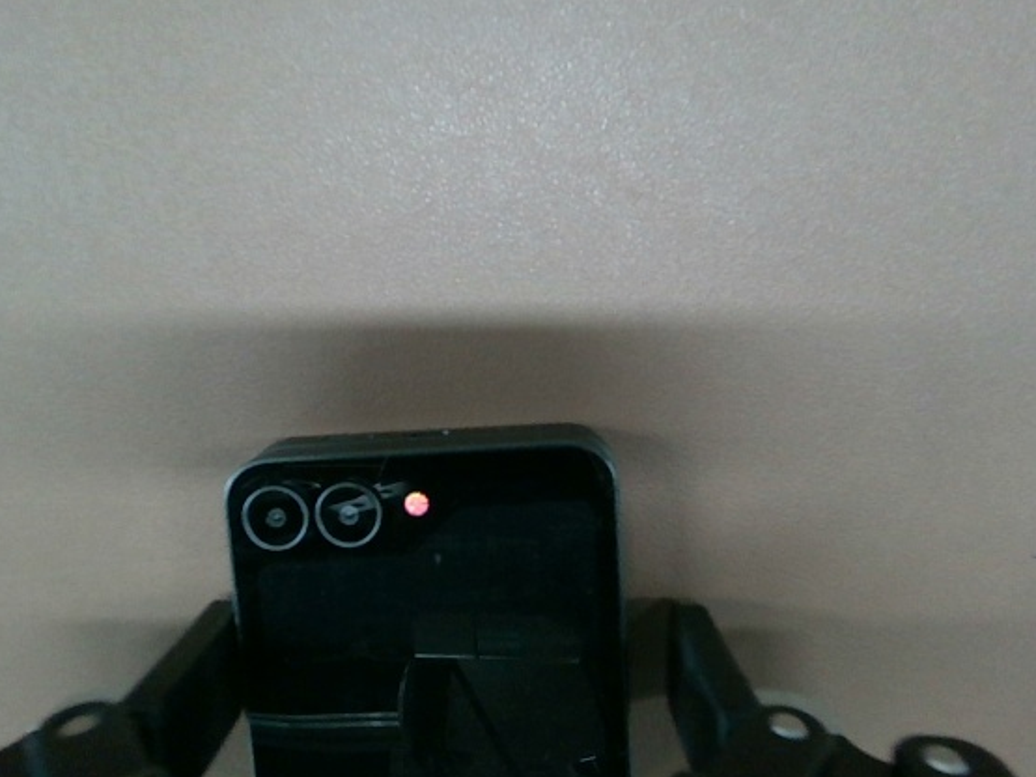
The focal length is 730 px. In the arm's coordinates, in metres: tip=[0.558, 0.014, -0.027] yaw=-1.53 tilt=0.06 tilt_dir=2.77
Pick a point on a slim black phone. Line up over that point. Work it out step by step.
Slim black phone: at (432, 619)
Spot straight below the gripper: (460, 621)
Error right in the image: about -0.001 m
Error up in the image: about 0.021 m
Image right, in the arm's axes = (cos(yaw), sin(yaw)) = (cos(-1.53), sin(-1.53)) = (0.041, -0.999)
Image up, in the arm's axes = (-sin(yaw), cos(yaw)) = (0.999, 0.041)
Move = error right * image right + error up * image up = -0.001 * (0.041, -0.999) + 0.021 * (0.999, 0.041) = (0.021, 0.002) m
New position = tip + move = (0.558, 0.014) + (0.021, 0.002) = (0.579, 0.016) m
Length of the move = sqrt(0.021^2 + 0.002^2) = 0.021 m
Already lined up (within 0.02 m)? 0.021 >= 0.02, so no
